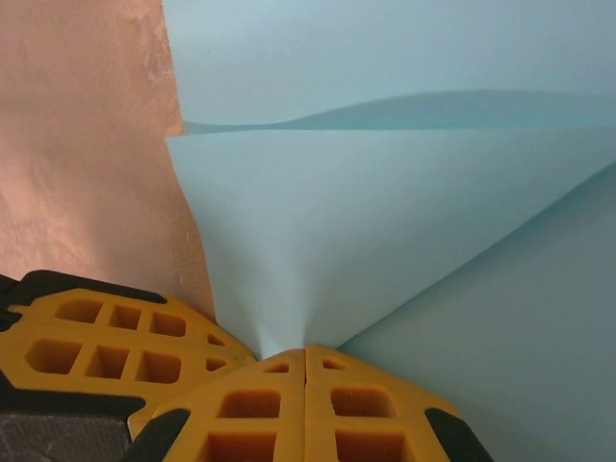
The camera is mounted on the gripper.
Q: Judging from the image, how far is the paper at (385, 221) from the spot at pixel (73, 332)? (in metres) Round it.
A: 0.08 metres or so.
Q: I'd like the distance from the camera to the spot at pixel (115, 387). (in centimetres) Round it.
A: Looks like 8 centimetres.
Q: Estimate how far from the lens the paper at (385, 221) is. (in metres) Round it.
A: 0.07 metres.
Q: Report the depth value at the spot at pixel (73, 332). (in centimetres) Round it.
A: That's 9 centimetres.
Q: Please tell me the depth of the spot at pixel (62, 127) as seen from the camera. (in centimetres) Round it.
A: The camera is 15 centimetres from the spot at pixel (62, 127).
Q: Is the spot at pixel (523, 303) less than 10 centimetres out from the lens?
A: yes
